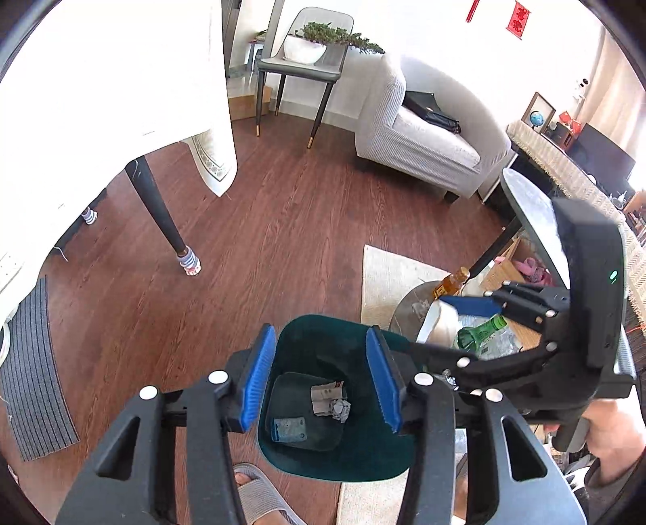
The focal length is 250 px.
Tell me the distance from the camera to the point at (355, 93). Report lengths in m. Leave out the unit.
1.30

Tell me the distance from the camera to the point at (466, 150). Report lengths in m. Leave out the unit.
0.93

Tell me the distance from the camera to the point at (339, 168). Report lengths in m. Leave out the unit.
1.15

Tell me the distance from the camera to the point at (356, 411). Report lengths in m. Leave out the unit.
0.48

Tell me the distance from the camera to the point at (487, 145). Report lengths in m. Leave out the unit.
0.91

